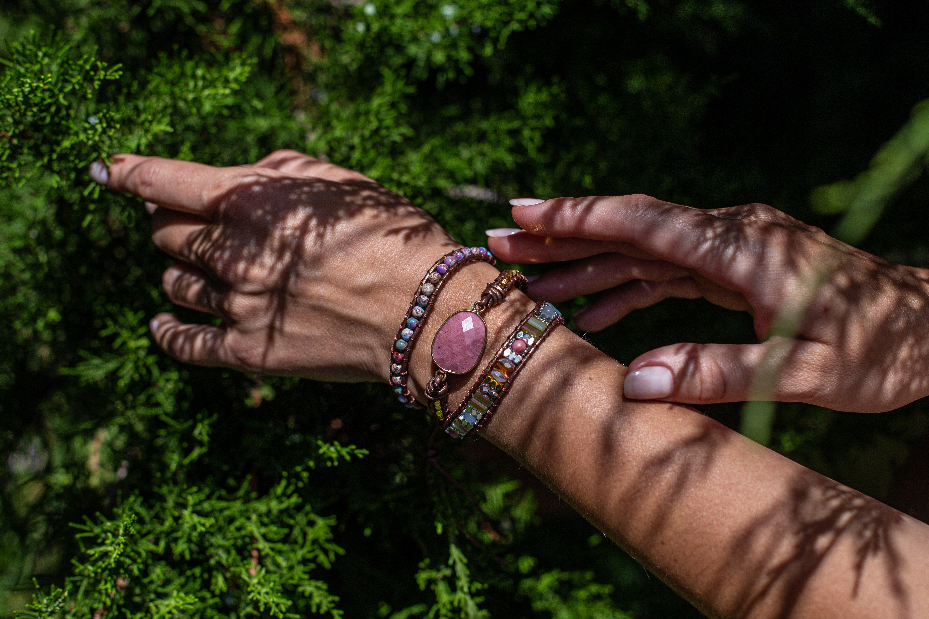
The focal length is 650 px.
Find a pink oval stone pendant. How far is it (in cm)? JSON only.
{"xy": [460, 342], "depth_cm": 25.6}
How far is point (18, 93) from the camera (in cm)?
26.9
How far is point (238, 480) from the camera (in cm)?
33.5
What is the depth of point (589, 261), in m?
0.304
